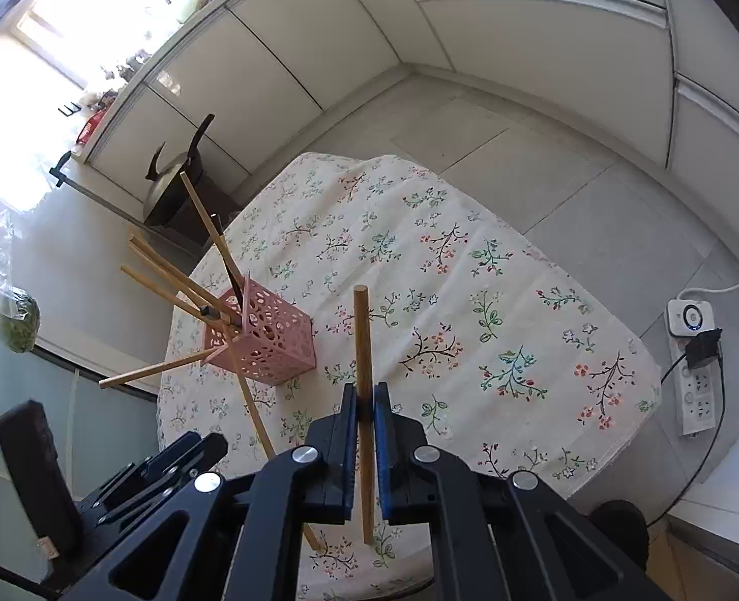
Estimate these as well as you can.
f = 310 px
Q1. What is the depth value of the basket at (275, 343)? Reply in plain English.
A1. The basket at (275, 343) has a depth from the camera of 11.3 inches.

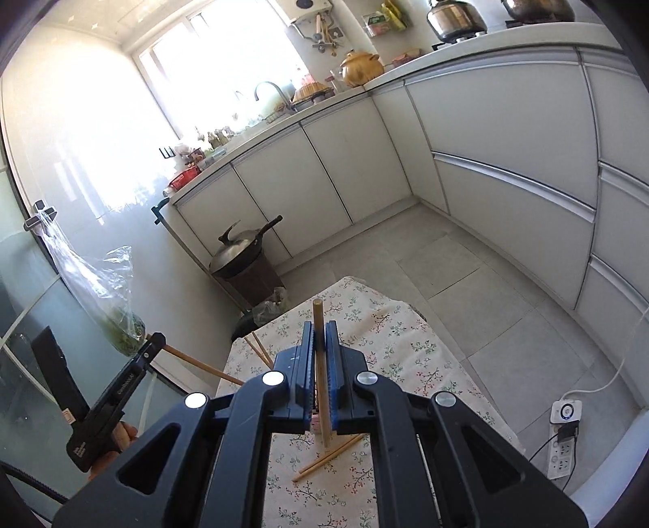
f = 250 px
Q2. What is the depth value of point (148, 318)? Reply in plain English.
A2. Point (148, 318) has a depth from the camera of 27.8 inches.

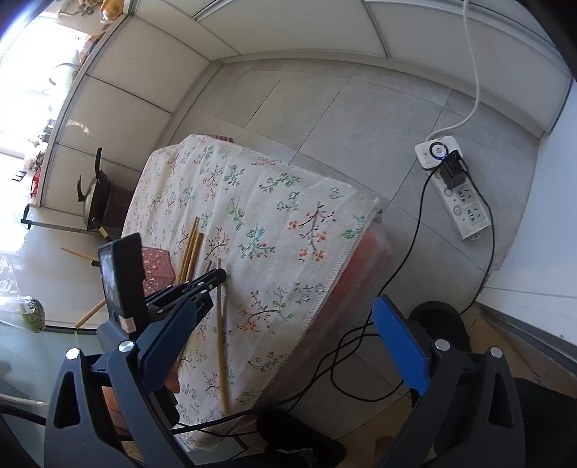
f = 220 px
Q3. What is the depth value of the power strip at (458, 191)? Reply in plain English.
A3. The power strip at (458, 191) has a depth from the camera of 12.6 inches.

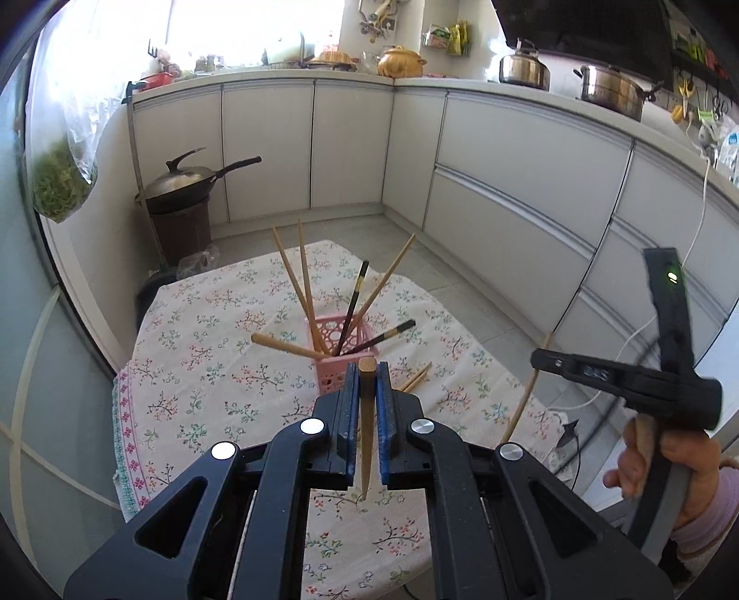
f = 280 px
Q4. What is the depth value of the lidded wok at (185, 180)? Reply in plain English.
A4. The lidded wok at (185, 180) has a depth from the camera of 29.6 inches.

